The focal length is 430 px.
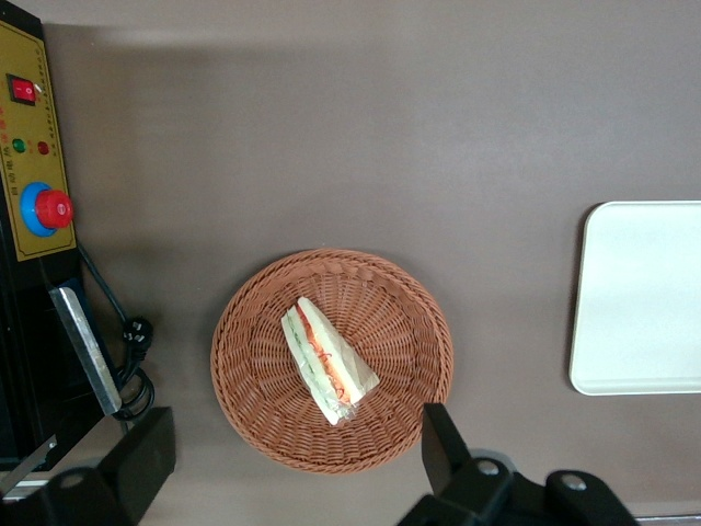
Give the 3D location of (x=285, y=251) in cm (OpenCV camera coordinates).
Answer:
(-8.7, -2.2, 54.0)

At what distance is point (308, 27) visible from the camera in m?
0.49

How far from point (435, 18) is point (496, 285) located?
1.097 ft

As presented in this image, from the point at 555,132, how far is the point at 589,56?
3.67 inches

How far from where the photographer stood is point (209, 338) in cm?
56.0

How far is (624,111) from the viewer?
518 millimetres

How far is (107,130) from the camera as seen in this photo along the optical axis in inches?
19.94

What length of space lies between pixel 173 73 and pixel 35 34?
14.5 cm

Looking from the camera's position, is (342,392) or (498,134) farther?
(498,134)

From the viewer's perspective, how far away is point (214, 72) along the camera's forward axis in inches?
19.60

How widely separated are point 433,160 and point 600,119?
212 millimetres

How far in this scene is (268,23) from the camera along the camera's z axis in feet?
1.61

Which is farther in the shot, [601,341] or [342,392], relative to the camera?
[601,341]

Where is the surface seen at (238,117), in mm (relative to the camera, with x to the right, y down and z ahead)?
(-139, -181, 508)

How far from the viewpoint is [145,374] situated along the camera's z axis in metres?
0.56

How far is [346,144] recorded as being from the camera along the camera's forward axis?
51.7 cm

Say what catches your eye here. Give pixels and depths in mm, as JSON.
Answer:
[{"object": "sandwich", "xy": [326, 358], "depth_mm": 469}]

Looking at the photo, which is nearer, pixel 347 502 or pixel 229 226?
pixel 229 226
